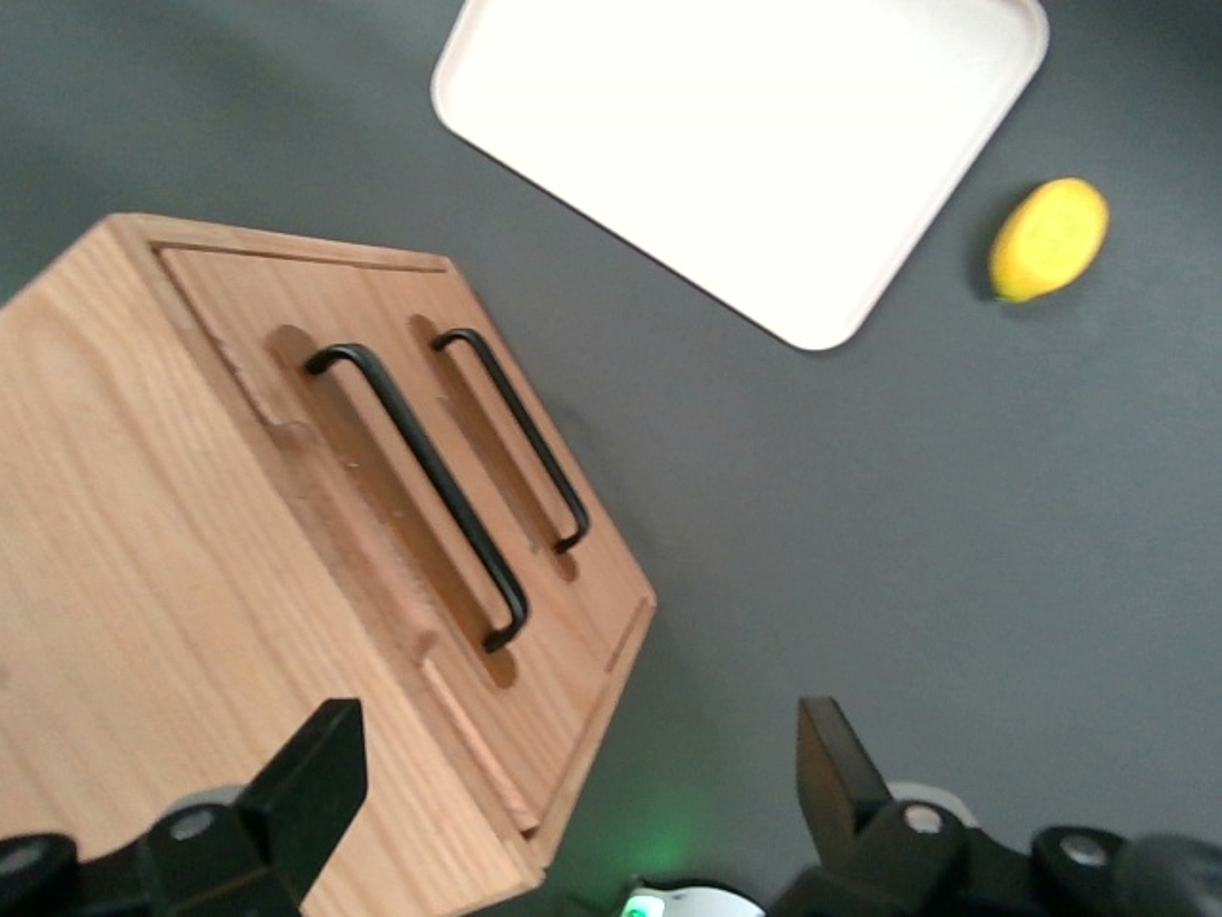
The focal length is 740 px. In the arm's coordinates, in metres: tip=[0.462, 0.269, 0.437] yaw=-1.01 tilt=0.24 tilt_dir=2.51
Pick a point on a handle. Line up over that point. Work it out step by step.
Handle: at (358, 354)
Where the gripper would land: (736, 404)
Error right in the image ≈ -0.155 m
Error up in the image ≈ 0.062 m
Image right, in the arm's axes = (cos(yaw), sin(yaw)) = (cos(-1.01), sin(-1.01)) = (0.532, -0.847)
Image up, in the arm's axes = (-sin(yaw), cos(yaw)) = (0.847, 0.532)
Move = error right × image right + error up × image up = -0.155 × (0.532, -0.847) + 0.062 × (0.847, 0.532) = (-0.030, 0.164) m
New position = tip + move = (0.462, 0.269) + (-0.030, 0.164) = (0.432, 0.433) m
Distance to move = √((-0.030)² + 0.164²) = 0.167 m
Lined up already (within 0.02 m)? 0.167 ≥ 0.02, so no
